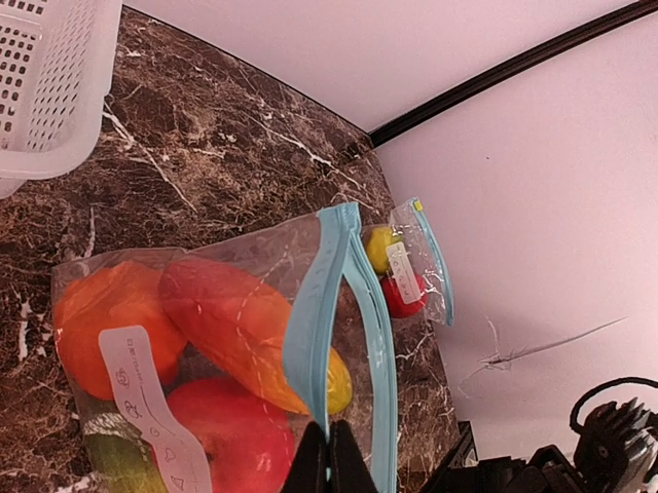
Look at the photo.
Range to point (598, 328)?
The camera is 21.4 in from point (598, 328).
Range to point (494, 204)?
The camera is 27.6 in from point (494, 204).
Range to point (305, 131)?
The camera is 22.1 in from point (305, 131).
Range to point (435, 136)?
The camera is 31.2 in from point (435, 136).
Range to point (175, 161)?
The camera is 12.7 in from point (175, 161).
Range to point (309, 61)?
The camera is 22.3 in from point (309, 61).
